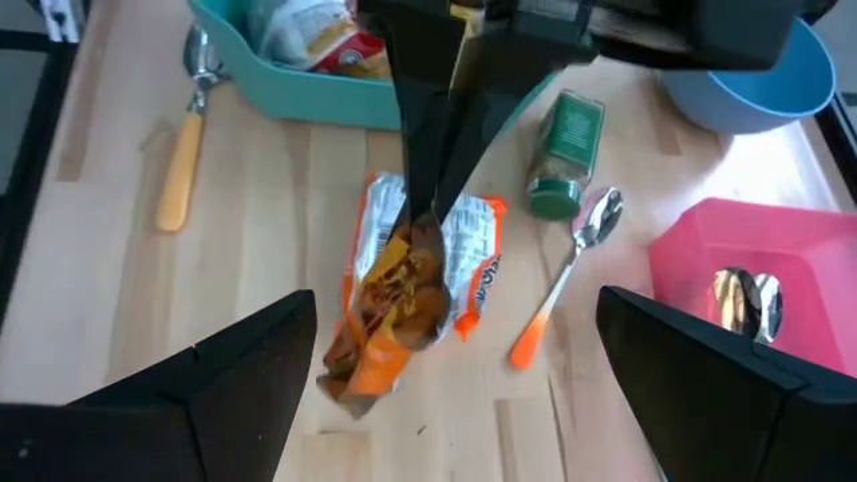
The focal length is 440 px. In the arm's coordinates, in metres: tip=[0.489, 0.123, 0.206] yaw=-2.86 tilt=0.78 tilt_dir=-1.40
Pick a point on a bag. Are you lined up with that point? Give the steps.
Bag: at (391, 301)
Where the gripper would land if lowered straight down: (410, 385)
Error right in the image ~ -0.019 m
Error up in the image ~ 0.014 m
Image right, in the arm's axes = (cos(yaw), sin(yaw)) = (cos(-2.86), sin(-2.86)) = (-0.961, -0.278)
Image up, in the arm's axes = (-sin(yaw), cos(yaw)) = (0.278, -0.961)
Move = error right * image right + error up * image up = -0.019 * (-0.961, -0.278) + 0.014 * (0.278, -0.961) = (0.022, -0.008) m
Target = tip + move = (0.489, 0.123) + (0.022, -0.008) = (0.511, 0.115) m
Distance to move = sqrt(0.022**2 + (-0.008)**2) = 0.023 m
Lined up (within 0.02 m)? 0.023 >= 0.02, so no
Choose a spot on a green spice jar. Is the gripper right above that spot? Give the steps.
Green spice jar: at (563, 149)
Where the gripper would land if lowered straight down: (410, 385)
Error right in the image ~ 0.117 m
Error up in the image ~ 0.177 m
Image right, in the arm's axes = (cos(yaw), sin(yaw)) = (cos(-2.86), sin(-2.86)) = (-0.961, -0.278)
Image up, in the arm's axes = (-sin(yaw), cos(yaw)) = (0.278, -0.961)
Move = error right * image right + error up * image up = 0.117 * (-0.961, -0.278) + 0.177 * (0.278, -0.961) = (-0.063, -0.203) m
Target = tip + move = (0.489, 0.123) + (-0.063, -0.203) = (0.426, -0.080) m
Distance to move = sqrt((-0.063)**2 + (-0.203)**2) = 0.213 m
Lined up (within 0.02 m)? 0.213 >= 0.02, so no
